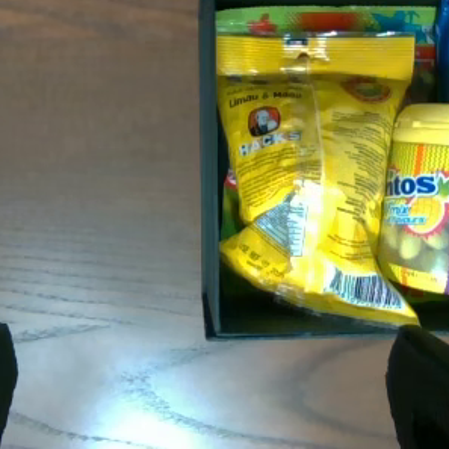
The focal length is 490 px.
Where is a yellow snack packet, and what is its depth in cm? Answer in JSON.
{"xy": [312, 88], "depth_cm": 26.3}
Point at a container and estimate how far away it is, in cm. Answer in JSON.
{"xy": [446, 177], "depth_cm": 23.3}
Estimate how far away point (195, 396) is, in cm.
31.0
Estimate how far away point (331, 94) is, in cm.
25.9
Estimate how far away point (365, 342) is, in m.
0.31
